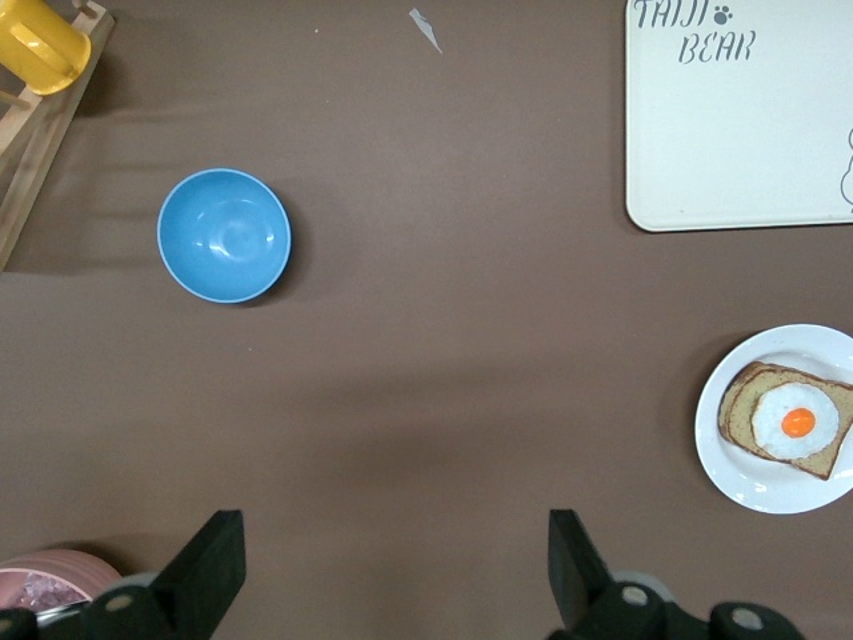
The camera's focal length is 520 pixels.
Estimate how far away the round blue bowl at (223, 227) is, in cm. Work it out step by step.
Physical size: about 13.5 cm
Edge pixels: (224, 168), (224, 302)
Apparent size = 302 - 168 = 134 px
Distance = focal length * physical size / apparent size = 520 * 13.5 / 134 = 52.4 cm
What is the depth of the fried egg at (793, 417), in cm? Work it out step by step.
Physical size: about 7.7 cm
Edge pixels: (780, 387), (809, 455)
Apparent size = sqrt((809 - 780)^2 + (455 - 387)^2) = 74 px
Distance = focal length * physical size / apparent size = 520 * 7.7 / 74 = 54.1 cm
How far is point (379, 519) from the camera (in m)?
0.615
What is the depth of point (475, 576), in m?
0.626
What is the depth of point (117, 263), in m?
0.573
